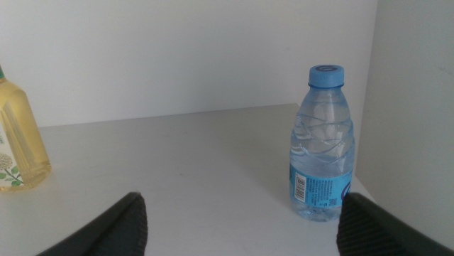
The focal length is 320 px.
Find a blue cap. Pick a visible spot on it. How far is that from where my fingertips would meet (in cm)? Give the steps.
Where the fingertips would meet: pixel (244, 212), depth ≈ 11.9 cm
Blue cap: pixel (325, 74), depth ≈ 29.8 cm
Forward = object depth - fingertip depth = 29.8 - 11.9 = 17.9 cm
Right of the fingertips ≈ 8.5 cm
Down from the fingertips ≈ -8.0 cm
Distance = sqrt(forward^2 + right^2 + down^2) = sqrt(17.9^2 + 8.5^2 + (-8.0)^2) = 21.4 cm
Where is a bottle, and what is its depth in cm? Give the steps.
Position in the image: (322, 148)
Edge pixels: (322, 65), (322, 221)
Apparent size = 221 - 65 = 156 px
True size ≈ 16.4 cm
Depth = focal length * true size / apparent size = 320 * 16.4 / 156 = 33.6 cm
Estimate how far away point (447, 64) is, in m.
0.442
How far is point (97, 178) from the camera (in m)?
0.446
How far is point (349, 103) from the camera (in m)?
0.677
